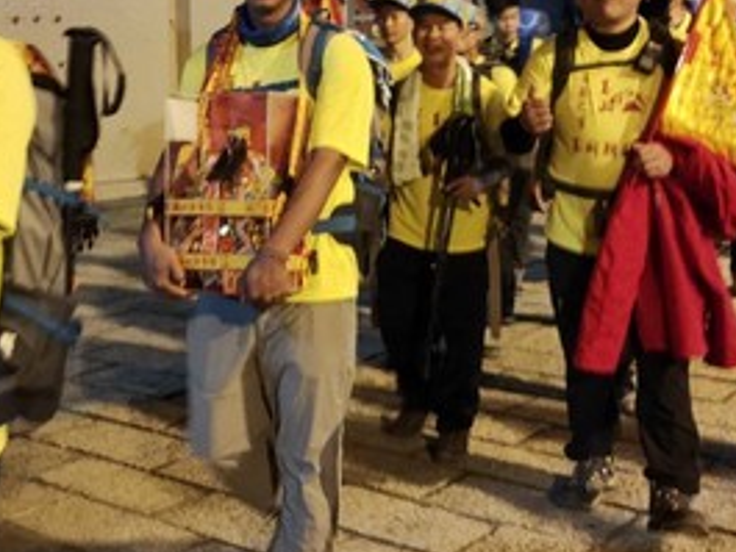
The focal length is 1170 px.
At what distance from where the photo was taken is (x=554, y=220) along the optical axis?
14.3ft

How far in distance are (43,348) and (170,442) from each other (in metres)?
3.39

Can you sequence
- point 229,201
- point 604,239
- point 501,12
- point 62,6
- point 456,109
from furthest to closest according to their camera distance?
point 62,6 > point 501,12 > point 456,109 > point 604,239 > point 229,201

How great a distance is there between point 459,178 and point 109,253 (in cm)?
582

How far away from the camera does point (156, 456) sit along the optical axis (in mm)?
4985

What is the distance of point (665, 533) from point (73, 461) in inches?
93.0

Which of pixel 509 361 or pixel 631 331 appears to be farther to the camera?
pixel 509 361

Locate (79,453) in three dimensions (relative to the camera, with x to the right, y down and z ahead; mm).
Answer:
(-1254, 769, 5028)

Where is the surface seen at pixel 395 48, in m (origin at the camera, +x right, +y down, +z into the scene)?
(0.15, -1.29, 6.55)

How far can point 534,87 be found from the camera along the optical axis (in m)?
4.30

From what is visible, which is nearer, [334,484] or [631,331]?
[334,484]

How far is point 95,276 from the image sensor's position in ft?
29.6

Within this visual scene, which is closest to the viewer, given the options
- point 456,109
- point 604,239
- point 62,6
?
point 604,239

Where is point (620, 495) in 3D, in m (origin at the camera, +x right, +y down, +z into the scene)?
(0.93, 0.81, 4.57)

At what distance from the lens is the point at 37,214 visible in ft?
6.05

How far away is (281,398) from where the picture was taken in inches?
125

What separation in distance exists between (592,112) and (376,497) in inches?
64.6

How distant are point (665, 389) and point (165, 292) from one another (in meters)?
1.84

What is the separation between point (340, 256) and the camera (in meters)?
3.21

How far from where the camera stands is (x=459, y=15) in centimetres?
490

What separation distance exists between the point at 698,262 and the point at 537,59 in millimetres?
936

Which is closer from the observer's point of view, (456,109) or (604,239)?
(604,239)

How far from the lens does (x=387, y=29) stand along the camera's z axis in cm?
651
